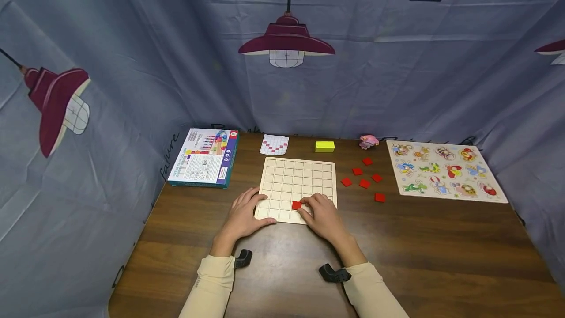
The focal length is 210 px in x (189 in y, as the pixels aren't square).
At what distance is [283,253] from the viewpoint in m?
0.513

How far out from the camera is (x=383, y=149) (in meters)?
0.700

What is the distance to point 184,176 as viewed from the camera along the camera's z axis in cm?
60.4

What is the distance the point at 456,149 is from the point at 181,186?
90.7 centimetres

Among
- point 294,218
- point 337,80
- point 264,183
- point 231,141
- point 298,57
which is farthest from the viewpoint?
point 231,141

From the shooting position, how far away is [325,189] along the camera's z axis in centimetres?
61.0

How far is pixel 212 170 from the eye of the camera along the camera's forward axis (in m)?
0.614

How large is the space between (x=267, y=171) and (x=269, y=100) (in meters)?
0.235

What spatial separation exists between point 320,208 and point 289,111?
0.325 meters

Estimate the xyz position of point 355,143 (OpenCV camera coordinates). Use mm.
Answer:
(269, -61, 716)

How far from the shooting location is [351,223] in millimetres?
562

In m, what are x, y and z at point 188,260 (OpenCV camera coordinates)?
(-0.216, 0.272, 0.503)

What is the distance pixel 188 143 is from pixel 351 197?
539 millimetres

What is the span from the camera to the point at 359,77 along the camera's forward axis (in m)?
0.498

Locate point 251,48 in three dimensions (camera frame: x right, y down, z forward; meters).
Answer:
(-0.056, -0.260, 0.439)

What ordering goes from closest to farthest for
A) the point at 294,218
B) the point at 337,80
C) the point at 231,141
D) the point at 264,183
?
1. the point at 337,80
2. the point at 294,218
3. the point at 264,183
4. the point at 231,141

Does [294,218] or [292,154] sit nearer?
[294,218]

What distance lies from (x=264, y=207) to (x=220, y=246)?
6.43 inches

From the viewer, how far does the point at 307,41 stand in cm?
43.3

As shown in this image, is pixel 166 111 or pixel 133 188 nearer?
pixel 133 188

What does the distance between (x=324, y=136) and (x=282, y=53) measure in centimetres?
35.8

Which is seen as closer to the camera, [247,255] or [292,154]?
[247,255]

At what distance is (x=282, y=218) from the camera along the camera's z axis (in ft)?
1.853
